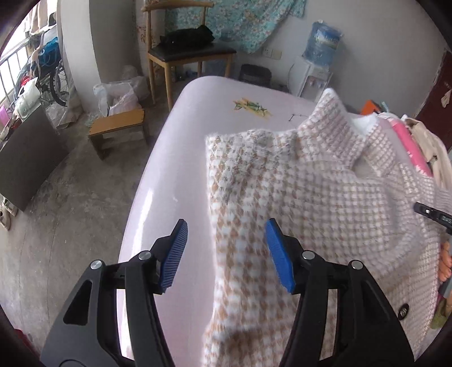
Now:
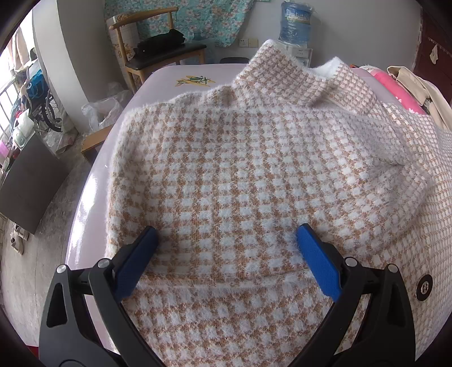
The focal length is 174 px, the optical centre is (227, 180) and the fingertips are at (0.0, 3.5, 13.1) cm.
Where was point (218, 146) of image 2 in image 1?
[312, 207]
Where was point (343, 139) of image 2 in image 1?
[383, 214]
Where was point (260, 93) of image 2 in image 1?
[321, 147]
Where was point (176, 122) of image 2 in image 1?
[283, 176]
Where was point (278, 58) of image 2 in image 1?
[336, 113]
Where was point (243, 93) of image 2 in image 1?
[307, 144]
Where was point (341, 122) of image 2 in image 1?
[384, 197]
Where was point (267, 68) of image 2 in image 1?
[328, 122]
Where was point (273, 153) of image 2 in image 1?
[343, 220]
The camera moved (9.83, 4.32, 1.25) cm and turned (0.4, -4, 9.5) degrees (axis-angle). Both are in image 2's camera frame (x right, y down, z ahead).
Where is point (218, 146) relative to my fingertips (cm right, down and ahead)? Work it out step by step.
In image 1: (312, 207)
Lens distortion: small
With the camera's turn undone = (312, 207) rotated by (-0.4, 4, -9.5) degrees = (331, 193)
Parallax in x = 331 - 218 = 113 px
Pixels from centre = 331 - 227 = 104 px
Depth = (focal length * move right - pixels from centre * move ahead) / parallax = (174 * 9.83 - 104 * 1.25) / 113 = (1710.42 - 130) / 113 = 1580.42 / 113 = 14.0 cm
Right of the camera = (x - centre x) * depth / focal length = (218 - 227) * 14.0 / 174 = -0.7 cm
Down from the camera = (y - centre y) * depth / focal length = (146 - 180) * 14.0 / 174 = -2.7 cm
From the fingertips = (right, down, depth) - fingertips = (-0.7, -2.7, 14.0) - (0.0, 3.5, 13.1) = (-0.7, -6.2, 0.9) cm
Between the fingers? no
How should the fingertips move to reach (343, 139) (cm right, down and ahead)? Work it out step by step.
In image 1: (383, 214)
Lens distortion: too large to triangulate
Depth: about 14.3 cm
Right of the camera: about 11.8 cm
Down from the camera: about -4.2 cm
From the fingertips = (right, down, depth) - fingertips = (11.8, -4.2, 14.3) - (0.0, 3.5, 13.1) = (11.8, -7.7, 1.2) cm
Between the fingers? no
